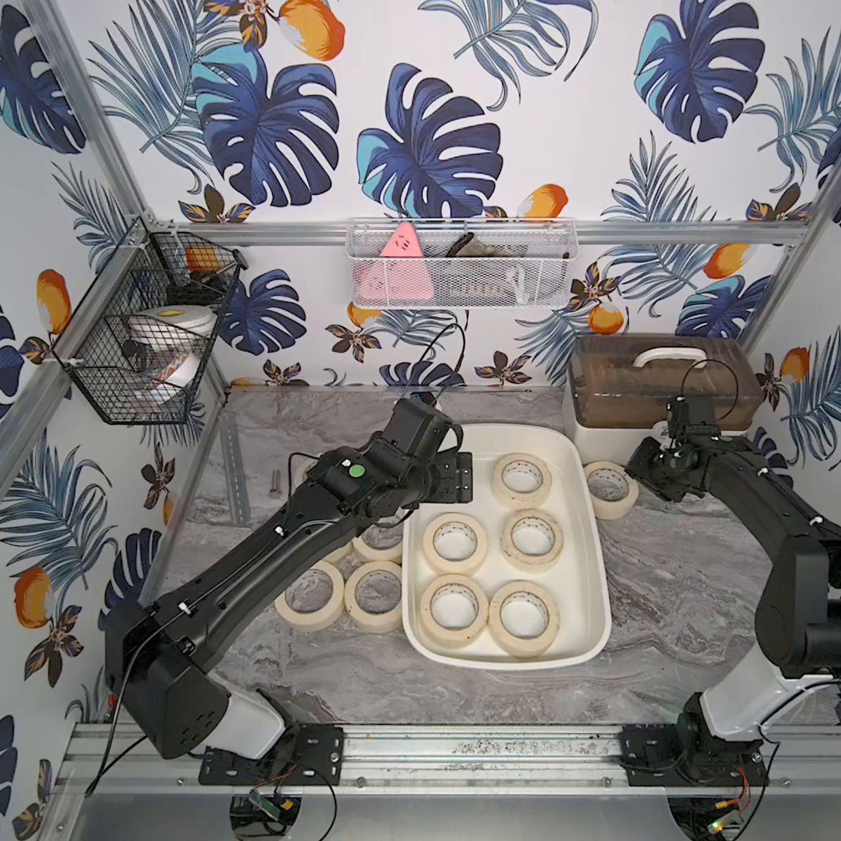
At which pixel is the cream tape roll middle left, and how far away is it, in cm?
(454, 542), 97.3 cm
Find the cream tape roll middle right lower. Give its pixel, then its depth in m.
(532, 540), 0.975 m
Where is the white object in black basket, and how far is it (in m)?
(161, 341), 0.823 m
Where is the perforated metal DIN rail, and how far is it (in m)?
(229, 425), 1.177 m
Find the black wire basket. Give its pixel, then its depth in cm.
(140, 336), 82.0 cm
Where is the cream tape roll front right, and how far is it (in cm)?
(513, 645), 83.3 cm
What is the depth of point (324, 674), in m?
0.842
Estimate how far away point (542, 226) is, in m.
0.944
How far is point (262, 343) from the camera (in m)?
1.174
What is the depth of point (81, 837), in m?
0.712
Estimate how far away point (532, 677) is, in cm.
82.9
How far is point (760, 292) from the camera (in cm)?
106.1
